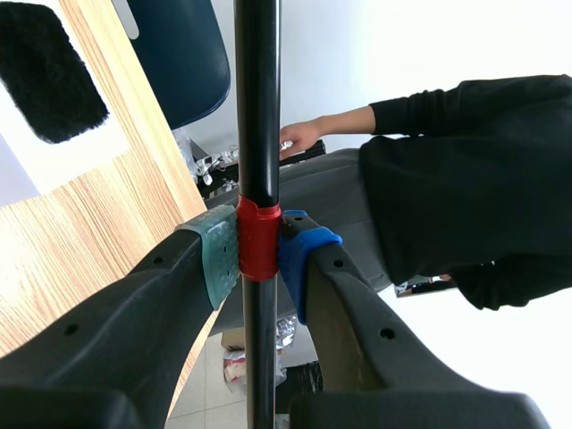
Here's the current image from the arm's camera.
* **camera range to the surface at (485, 236):** 65.7 cm
* **distance from camera to the surface at (429, 124):** 78.2 cm
* **the surface at (417, 57) depth value:** 152.6 cm
* **the surface at (217, 51) rearward offset from the surface at (106, 125):** 32.2 cm
* **larger camera distance the surface at (457, 54) or the surface at (248, 39):** The surface at (457, 54)
